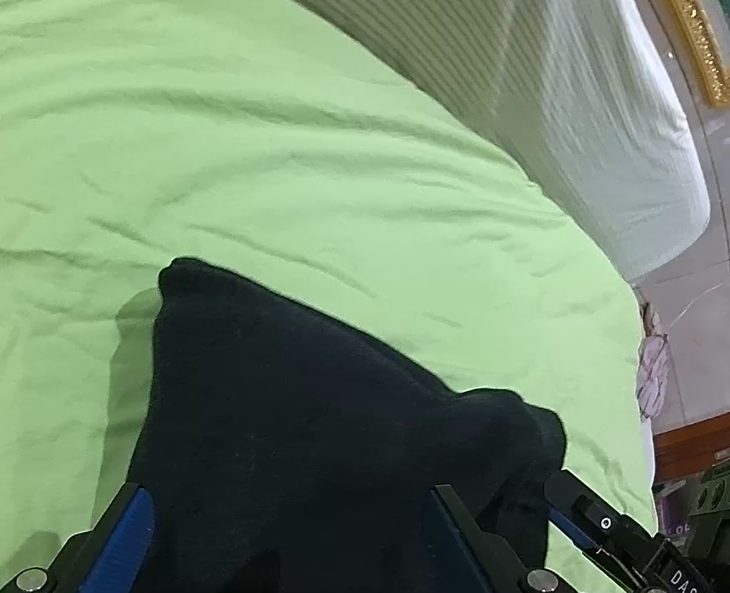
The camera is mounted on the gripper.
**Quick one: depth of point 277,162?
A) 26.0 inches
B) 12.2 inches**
B

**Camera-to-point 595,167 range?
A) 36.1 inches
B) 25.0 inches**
B

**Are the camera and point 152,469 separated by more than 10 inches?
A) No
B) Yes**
A

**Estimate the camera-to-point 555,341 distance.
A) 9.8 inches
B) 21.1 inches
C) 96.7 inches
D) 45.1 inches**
B

